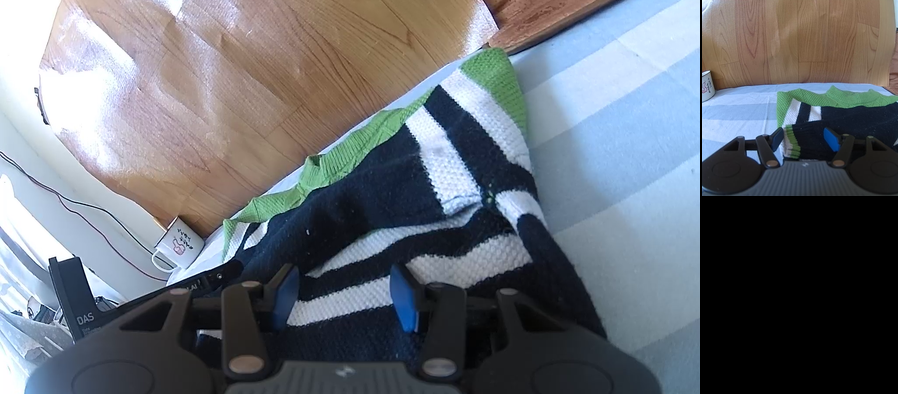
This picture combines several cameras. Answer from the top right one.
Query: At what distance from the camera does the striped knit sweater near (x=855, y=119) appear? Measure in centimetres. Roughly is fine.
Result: It's 17 centimetres away.
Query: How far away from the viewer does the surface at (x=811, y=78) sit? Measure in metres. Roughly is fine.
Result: Close to 0.35 metres.
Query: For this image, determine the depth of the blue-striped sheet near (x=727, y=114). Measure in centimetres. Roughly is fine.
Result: About 22 centimetres.
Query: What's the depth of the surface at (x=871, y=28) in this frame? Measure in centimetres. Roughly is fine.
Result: It's 25 centimetres away.
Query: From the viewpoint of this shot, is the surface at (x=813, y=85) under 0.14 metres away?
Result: no
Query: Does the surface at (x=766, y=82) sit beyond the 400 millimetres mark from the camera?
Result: no
